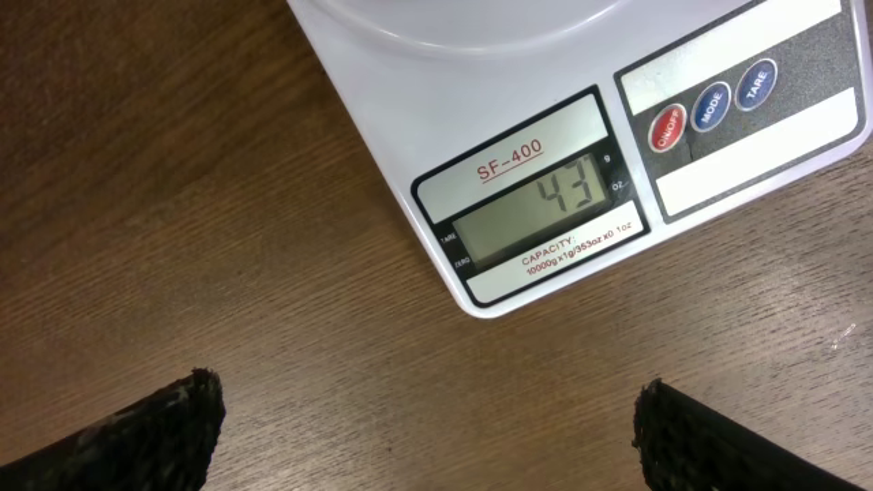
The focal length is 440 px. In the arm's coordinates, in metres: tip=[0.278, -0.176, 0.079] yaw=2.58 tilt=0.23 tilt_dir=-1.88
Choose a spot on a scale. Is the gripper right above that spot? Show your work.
Scale: pixel (577, 123)
Going straight down, the gripper lands at: (446, 293)
Gap right in the image ≈ 0.042 m
Gap up in the image ≈ 0.061 m
Image right, in the arm's axes = (cos(yaw), sin(yaw)) = (cos(2.58), sin(2.58)) = (-0.846, 0.533)
Image up, in the arm's axes = (-sin(yaw), cos(yaw)) = (-0.533, -0.846)
Move = gap right × image right + gap up × image up = 0.042 × (-0.846, 0.533) + 0.061 × (-0.533, -0.846) = (-0.068, -0.029) m
Goal = tip + move = (0.278, -0.176) + (-0.068, -0.029) = (0.210, -0.205) m
Distance to move = √((-0.068)² + (-0.029)²) = 0.074 m
Lined up (within 0.02 m)? 0.074 ≥ 0.02, so no
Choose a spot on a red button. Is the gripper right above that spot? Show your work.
Red button: pixel (669, 124)
Going straight down, the gripper lands at: (446, 293)
Gap right in the image ≈ 0.072 m
Gap up in the image ≈ 0.061 m
Image right, in the arm's axes = (cos(yaw), sin(yaw)) = (cos(2.58), sin(2.58)) = (-0.846, 0.533)
Image up, in the arm's axes = (-sin(yaw), cos(yaw)) = (-0.533, -0.846)
Move = gap right × image right + gap up × image up = 0.072 × (-0.846, 0.533) + 0.061 × (-0.533, -0.846) = (-0.093, -0.013) m
Goal = tip + move = (0.278, -0.176) + (-0.093, -0.013) = (0.185, -0.189) m
Distance to move = √((-0.093)² + (-0.013)²) = 0.094 m
Lined up (within 0.02 m)? 0.094 ≥ 0.02, so no
